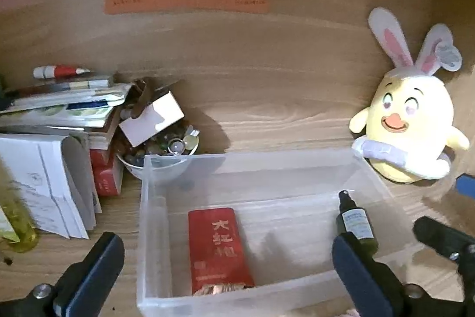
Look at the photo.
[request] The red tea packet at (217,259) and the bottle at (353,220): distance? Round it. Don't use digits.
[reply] Fifteen centimetres.
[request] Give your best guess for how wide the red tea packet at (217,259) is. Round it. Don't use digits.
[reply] Five centimetres.
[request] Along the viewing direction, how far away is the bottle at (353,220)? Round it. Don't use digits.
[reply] Twenty-seven centimetres.
